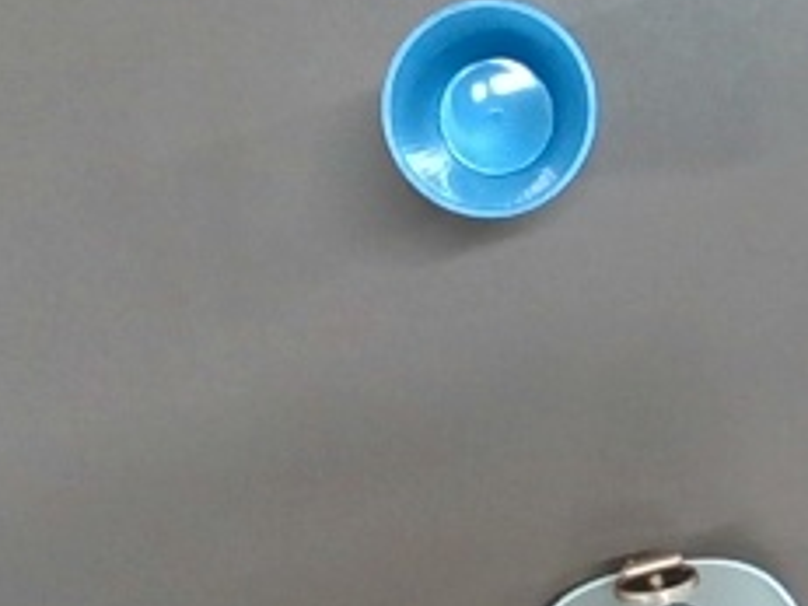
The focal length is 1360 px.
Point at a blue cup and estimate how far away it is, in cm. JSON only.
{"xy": [487, 85], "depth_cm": 59.2}
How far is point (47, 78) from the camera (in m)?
0.616
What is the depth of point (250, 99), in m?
0.622
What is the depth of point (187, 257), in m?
0.631
